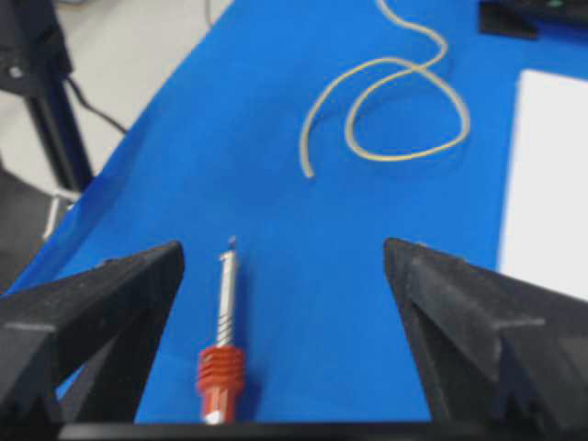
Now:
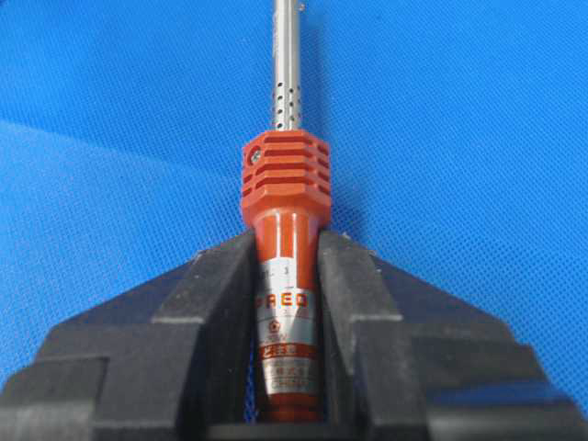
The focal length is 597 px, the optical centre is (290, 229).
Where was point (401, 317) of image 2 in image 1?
on the gripper
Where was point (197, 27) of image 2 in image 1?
[195, 286]
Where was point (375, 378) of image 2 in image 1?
on the gripper
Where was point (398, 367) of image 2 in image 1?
on the gripper
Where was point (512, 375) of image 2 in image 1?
on the gripper
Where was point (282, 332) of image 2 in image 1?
out of view
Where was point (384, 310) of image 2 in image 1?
on the gripper
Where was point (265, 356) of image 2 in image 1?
out of view
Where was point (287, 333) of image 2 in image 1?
out of view
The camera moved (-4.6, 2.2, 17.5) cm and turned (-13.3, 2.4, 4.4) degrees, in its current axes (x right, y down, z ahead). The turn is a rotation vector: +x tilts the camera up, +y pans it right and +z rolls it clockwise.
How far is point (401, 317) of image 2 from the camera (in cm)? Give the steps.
In image 1: it moves with the camera, so can't triangulate
Depth by eye ≈ 8.4 cm
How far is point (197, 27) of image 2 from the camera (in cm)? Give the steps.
In image 1: (195, 286)
Lens distortion: small
Without the rotation = (195, 286) rotated by (13.3, -2.4, -4.4) degrees = (168, 155)
Parallax in y = 155 − 27 = 128 px
Pixels from centre = 155 − 229 = -74 px
Depth = (focal length × move down − pixels from centre × move ahead) / parallax = (597 × 2.2 − (-74) × 17.5) / 128 = (1313.4 − (-1295)) / 128 = 2608.4 / 128 = 20.4 cm
